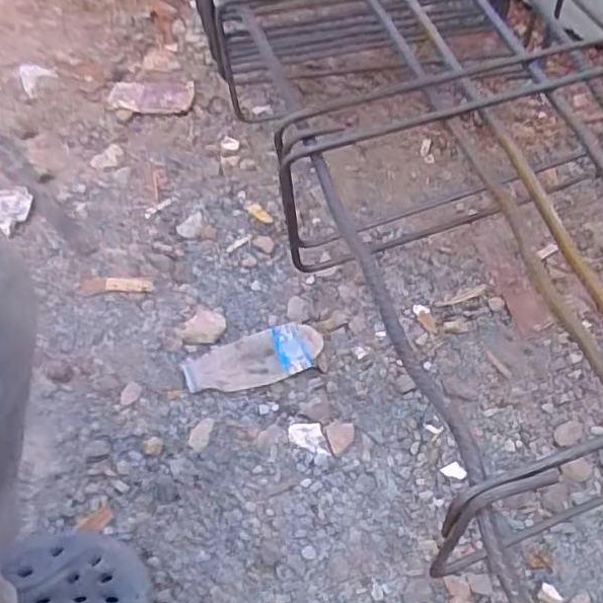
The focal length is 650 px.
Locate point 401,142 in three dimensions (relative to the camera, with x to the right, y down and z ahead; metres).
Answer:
(0.133, -0.204, 0.857)

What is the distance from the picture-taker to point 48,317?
2.390ft

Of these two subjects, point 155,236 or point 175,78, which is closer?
point 155,236

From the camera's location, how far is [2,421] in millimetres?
331

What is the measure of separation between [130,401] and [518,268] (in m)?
0.435

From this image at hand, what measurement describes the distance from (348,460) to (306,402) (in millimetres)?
76

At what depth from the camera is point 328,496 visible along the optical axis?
0.573 m

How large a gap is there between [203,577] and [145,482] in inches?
4.09

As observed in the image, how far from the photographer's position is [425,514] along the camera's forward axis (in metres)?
0.552

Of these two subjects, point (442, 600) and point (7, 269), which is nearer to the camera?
point (7, 269)

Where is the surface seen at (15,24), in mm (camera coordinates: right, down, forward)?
(-386, -376, 1009)

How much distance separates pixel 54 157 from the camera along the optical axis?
0.877 m

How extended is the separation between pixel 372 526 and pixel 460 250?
1.110 ft

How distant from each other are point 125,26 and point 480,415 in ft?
2.478

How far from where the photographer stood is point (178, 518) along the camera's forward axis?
0.577 metres

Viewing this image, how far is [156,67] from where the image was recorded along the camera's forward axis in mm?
950

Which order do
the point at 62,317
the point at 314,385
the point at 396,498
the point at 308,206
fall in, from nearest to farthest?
1. the point at 396,498
2. the point at 314,385
3. the point at 62,317
4. the point at 308,206

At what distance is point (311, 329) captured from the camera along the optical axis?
2.256 feet

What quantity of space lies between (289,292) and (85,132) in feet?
1.191

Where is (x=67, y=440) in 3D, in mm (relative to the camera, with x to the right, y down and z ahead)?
(-217, 133, 637)

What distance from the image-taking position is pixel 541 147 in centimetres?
84.5

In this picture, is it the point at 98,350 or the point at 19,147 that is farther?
the point at 19,147

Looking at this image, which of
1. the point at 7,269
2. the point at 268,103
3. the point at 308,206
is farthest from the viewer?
the point at 268,103
